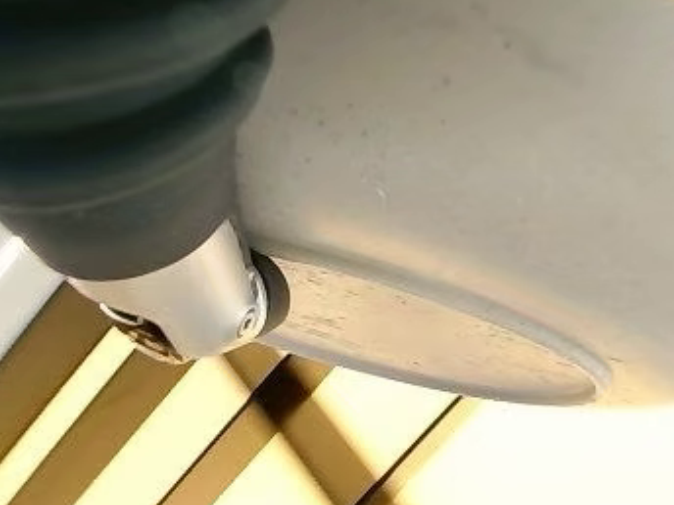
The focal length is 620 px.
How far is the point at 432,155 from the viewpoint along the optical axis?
9.6 cm

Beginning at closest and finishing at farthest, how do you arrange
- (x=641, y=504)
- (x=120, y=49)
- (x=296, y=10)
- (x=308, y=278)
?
1. (x=120, y=49)
2. (x=296, y=10)
3. (x=308, y=278)
4. (x=641, y=504)

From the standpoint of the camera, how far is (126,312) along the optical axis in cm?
11.0

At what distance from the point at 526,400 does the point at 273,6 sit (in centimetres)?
19.2

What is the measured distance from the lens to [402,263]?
10.4 centimetres

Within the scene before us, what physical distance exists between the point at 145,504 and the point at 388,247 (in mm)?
761

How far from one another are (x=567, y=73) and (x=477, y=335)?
0.112 meters

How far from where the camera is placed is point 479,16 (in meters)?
0.087

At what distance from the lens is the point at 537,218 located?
0.104m

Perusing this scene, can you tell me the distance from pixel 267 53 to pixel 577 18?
0.142ft

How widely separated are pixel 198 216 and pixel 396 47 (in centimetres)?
3.8

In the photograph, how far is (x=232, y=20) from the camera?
0.067 meters

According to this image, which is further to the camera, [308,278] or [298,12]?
[308,278]

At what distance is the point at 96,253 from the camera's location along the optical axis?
3.60 inches

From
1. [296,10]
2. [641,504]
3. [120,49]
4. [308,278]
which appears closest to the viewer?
[120,49]

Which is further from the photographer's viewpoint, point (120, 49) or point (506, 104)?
point (506, 104)

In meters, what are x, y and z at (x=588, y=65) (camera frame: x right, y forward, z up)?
(0.036, 0.089, 0.027)

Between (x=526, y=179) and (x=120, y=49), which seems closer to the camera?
(x=120, y=49)

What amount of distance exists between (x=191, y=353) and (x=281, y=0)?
75 mm

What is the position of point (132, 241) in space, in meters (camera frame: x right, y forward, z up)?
(-0.029, 0.090, 0.002)

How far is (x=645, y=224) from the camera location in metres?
0.098

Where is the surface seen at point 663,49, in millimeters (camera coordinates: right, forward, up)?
(47, 88, 29)

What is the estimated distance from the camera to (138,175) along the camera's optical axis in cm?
7.5
